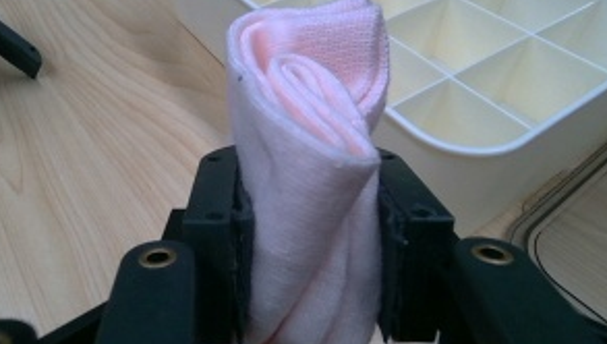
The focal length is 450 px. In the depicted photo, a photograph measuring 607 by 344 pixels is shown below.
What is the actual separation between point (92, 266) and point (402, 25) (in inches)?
8.66

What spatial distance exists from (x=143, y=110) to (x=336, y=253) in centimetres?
23.6

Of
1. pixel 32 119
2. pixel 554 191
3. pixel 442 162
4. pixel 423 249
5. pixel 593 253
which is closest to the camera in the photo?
pixel 423 249

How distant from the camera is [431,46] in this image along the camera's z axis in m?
0.306

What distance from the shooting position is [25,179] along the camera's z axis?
244 millimetres

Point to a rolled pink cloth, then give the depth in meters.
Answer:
(318, 160), 0.070 meters

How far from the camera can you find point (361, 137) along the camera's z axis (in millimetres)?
75

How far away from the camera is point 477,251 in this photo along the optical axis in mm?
71

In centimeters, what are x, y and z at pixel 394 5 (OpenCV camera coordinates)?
(6.4, -11.8, 32.1)

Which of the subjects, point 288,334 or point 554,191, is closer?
point 288,334

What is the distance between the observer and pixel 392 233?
7.9 centimetres

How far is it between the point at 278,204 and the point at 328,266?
0.049 feet

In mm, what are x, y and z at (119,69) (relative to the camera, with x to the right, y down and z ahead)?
(-133, -74, 312)

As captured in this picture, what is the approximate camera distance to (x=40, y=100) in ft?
0.950

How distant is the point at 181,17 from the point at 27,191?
17.5 centimetres

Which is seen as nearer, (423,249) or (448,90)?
(423,249)

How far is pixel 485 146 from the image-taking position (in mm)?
225

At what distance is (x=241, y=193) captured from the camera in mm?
84
